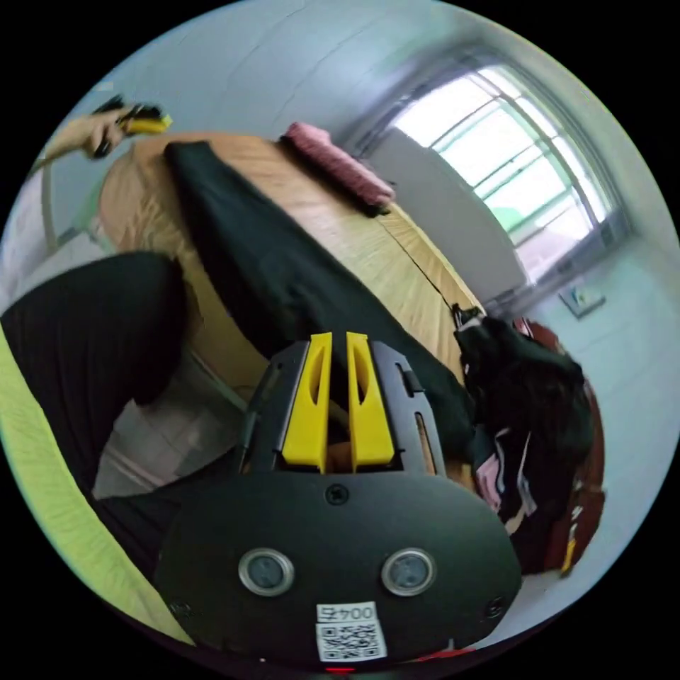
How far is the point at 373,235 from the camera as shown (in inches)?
29.76

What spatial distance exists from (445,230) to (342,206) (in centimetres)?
205.4

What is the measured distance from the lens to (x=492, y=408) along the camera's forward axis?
0.580m

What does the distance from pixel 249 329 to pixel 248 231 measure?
18.8 cm

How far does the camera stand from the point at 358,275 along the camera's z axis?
53.1 cm

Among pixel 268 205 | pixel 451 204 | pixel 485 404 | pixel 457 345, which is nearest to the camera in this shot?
pixel 268 205

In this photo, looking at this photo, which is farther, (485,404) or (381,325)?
(485,404)

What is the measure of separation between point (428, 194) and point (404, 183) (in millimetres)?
329

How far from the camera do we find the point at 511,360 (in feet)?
2.004

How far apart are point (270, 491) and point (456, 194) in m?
2.932

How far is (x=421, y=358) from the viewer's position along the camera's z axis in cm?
44.4

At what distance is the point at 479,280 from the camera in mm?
2207

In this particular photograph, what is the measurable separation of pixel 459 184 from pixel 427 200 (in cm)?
48.7

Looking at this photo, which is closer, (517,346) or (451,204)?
(517,346)

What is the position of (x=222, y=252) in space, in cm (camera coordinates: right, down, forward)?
(-19.4, -15.3, 27.1)

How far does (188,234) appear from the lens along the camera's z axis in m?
0.271

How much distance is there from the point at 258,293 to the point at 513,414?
2.782 ft

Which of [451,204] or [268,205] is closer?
[268,205]

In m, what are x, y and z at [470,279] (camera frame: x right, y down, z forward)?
(1.764, -0.894, 2.247)

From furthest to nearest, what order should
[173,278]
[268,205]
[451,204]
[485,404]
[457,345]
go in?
[451,204]
[457,345]
[485,404]
[268,205]
[173,278]

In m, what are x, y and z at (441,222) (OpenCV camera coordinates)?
(1.274, -1.538, 2.011)

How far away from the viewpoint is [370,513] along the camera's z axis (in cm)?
4.0

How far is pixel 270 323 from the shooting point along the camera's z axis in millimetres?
280
